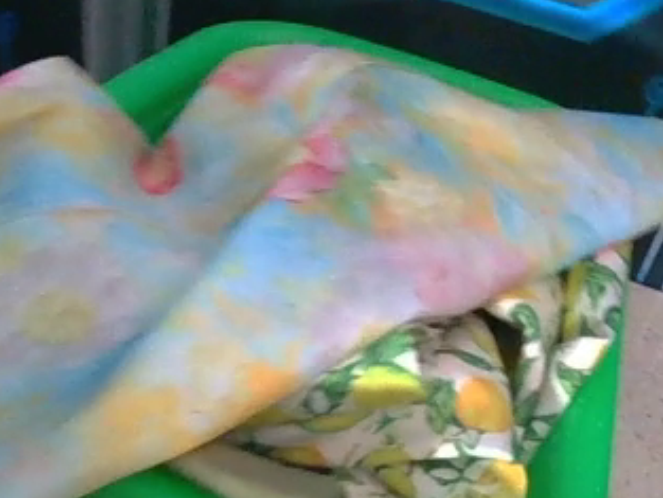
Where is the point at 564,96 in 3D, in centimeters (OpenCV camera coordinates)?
(14.3, -9.3, 50.7)

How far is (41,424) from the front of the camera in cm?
20.9

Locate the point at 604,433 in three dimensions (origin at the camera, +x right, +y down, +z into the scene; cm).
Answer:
(9.3, 6.3, 27.2)

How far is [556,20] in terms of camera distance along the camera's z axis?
0.49 metres

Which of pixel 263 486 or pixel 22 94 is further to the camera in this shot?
pixel 22 94

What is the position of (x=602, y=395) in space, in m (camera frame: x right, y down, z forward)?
(0.096, 0.052, 0.286)

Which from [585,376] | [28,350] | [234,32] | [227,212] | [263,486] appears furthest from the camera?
[234,32]

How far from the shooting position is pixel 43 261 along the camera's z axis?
266 mm

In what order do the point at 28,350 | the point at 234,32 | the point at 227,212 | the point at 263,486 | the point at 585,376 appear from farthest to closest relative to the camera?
the point at 234,32, the point at 227,212, the point at 585,376, the point at 28,350, the point at 263,486

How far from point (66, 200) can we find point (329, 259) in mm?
95

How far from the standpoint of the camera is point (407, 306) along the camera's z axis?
0.25 metres

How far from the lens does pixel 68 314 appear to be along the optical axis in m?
0.26

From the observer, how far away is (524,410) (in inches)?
11.27

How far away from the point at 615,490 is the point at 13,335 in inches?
11.11

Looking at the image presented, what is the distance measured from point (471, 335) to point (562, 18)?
0.27m

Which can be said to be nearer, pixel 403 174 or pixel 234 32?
pixel 403 174

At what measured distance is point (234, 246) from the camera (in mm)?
243

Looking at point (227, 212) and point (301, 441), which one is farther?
point (227, 212)

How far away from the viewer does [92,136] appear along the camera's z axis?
32.7cm

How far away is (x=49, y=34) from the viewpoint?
517mm

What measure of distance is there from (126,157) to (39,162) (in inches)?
1.97

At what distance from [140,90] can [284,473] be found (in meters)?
0.26

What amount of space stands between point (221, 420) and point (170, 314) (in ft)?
0.10
